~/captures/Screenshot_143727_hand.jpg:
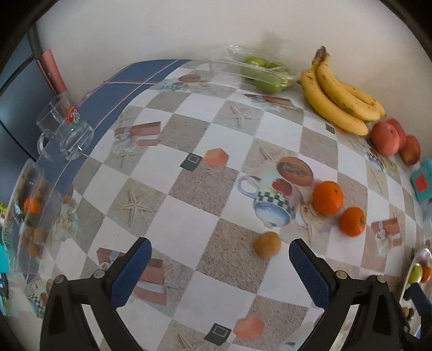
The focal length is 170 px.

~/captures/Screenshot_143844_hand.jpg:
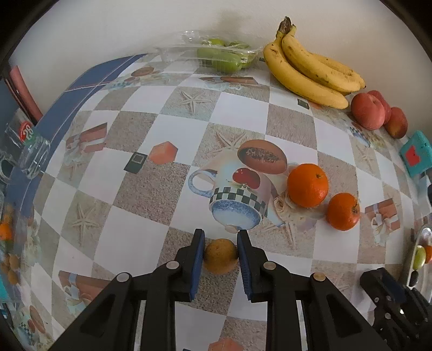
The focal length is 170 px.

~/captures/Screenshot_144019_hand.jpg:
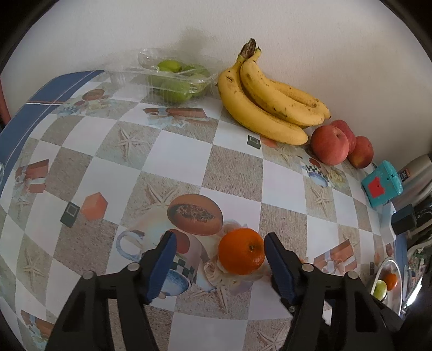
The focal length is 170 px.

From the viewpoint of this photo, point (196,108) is 9.4 inches away.
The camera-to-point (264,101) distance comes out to 8.0 inches.
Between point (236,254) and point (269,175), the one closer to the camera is point (236,254).
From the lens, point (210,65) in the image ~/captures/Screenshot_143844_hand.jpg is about 9.3 inches away.
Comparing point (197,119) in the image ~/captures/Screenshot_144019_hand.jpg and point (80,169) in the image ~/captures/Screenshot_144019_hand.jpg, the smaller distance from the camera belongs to point (80,169) in the image ~/captures/Screenshot_144019_hand.jpg.
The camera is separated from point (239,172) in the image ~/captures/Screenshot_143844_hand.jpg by 6.2 inches.
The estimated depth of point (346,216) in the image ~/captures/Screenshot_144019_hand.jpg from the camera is 8.2 inches.
